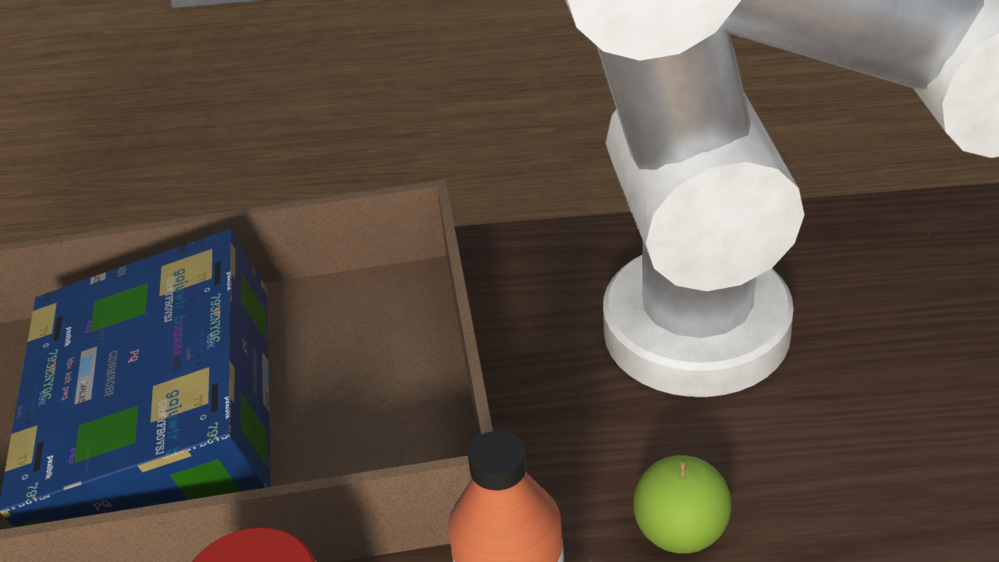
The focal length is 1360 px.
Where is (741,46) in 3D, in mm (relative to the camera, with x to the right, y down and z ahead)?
(510, -494, 2867)

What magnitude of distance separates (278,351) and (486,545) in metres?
0.380

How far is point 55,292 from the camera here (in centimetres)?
102.4

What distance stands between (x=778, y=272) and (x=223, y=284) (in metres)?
0.434

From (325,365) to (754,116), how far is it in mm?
370

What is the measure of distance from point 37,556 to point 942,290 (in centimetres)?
68.4

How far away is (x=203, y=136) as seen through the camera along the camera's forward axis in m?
2.767

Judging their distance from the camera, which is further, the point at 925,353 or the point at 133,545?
the point at 925,353

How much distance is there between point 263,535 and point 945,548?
0.434 m

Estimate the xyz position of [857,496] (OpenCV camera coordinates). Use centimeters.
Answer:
(23.9, 14.4, 91.0)

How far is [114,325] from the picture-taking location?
972 millimetres

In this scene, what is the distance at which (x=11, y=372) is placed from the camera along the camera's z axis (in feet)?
3.476

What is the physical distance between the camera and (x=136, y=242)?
1.072 meters

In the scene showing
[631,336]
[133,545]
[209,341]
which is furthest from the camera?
[631,336]

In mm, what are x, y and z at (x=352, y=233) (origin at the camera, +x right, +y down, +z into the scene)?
(-118, -38, 1097)

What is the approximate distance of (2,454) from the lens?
994 millimetres

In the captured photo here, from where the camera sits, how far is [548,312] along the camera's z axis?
1.069 meters

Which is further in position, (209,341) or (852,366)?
(852,366)

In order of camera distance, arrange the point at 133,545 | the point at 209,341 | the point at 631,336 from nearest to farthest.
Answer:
the point at 133,545
the point at 209,341
the point at 631,336

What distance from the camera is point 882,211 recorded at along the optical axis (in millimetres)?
1131

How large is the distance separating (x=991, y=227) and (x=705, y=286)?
31.7 cm

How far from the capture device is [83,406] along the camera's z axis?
0.919 metres
